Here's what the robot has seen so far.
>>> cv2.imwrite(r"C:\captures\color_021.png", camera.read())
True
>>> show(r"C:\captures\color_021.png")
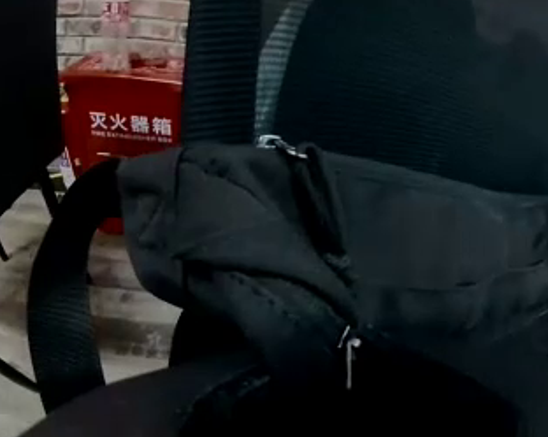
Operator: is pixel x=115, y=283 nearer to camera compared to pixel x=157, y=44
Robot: nope
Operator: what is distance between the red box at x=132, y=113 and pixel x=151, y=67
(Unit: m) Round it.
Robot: 0.13 m
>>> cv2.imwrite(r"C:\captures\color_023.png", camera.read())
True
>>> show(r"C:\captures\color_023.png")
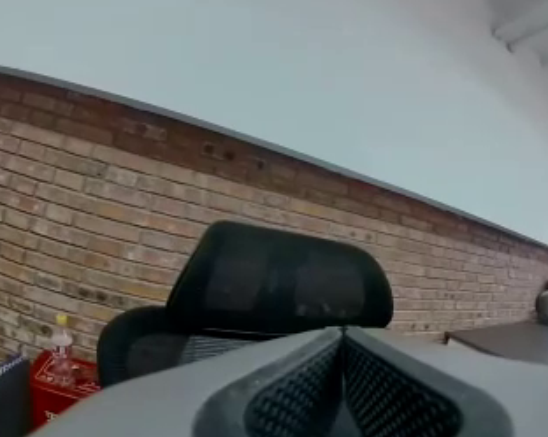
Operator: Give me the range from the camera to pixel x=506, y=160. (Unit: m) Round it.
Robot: 1.15 m
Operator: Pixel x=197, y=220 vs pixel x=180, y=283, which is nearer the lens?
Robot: pixel x=180, y=283
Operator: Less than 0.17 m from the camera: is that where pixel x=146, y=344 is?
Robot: nope
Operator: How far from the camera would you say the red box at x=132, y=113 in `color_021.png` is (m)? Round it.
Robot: 0.61 m
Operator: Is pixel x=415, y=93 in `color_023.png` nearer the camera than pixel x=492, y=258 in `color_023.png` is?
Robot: yep
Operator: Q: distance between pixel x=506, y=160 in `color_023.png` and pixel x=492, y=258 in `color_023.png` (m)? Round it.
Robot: 0.63 m
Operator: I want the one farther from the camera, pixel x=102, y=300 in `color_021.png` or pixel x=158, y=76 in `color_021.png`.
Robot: pixel x=102, y=300 in `color_021.png`
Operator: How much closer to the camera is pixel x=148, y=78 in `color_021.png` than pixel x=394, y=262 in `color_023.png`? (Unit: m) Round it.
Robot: 0.55 m
